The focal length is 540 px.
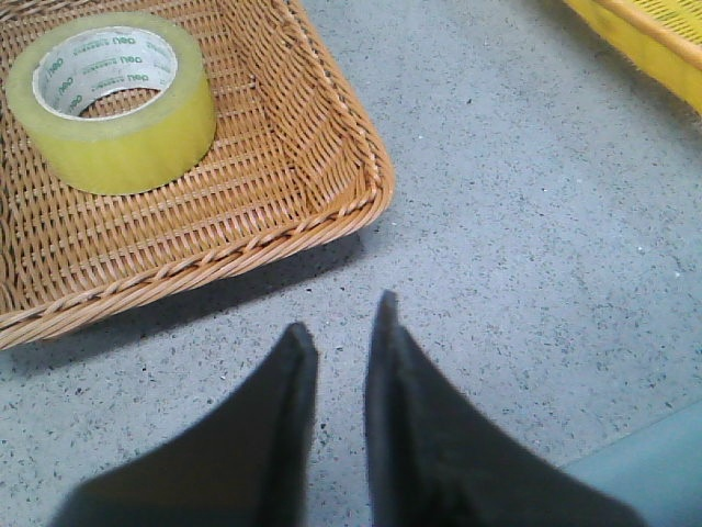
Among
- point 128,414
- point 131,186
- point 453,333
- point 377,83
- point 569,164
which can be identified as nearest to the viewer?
point 128,414

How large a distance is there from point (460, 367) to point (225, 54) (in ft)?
0.936

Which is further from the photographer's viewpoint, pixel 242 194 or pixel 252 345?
pixel 242 194

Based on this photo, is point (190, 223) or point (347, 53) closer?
point (190, 223)

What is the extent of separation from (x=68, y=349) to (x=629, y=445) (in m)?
0.299

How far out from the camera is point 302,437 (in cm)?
9.3

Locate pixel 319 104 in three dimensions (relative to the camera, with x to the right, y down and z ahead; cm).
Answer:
(-2.0, -8.2, 32.8)

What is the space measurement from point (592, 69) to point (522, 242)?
0.595ft

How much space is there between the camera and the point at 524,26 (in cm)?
45.8

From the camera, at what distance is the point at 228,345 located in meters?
0.298

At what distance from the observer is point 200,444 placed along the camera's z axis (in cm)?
7.1

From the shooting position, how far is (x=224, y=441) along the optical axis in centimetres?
7.2

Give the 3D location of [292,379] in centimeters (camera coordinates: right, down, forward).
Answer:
(-1.0, 2.4, 9.2)

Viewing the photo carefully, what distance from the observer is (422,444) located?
7.4 centimetres

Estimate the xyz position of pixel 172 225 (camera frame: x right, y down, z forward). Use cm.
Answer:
(-10.9, -0.8, 32.7)

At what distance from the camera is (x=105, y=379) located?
0.287 metres

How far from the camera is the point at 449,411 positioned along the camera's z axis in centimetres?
8.2

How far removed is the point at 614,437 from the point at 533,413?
41 mm

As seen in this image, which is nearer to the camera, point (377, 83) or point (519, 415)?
point (519, 415)

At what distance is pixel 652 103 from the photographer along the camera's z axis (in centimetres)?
40.9

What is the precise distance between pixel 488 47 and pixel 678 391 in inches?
11.37

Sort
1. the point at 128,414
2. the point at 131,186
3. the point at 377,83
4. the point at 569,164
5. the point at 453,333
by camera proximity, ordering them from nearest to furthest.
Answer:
the point at 128,414 < the point at 453,333 < the point at 131,186 < the point at 569,164 < the point at 377,83
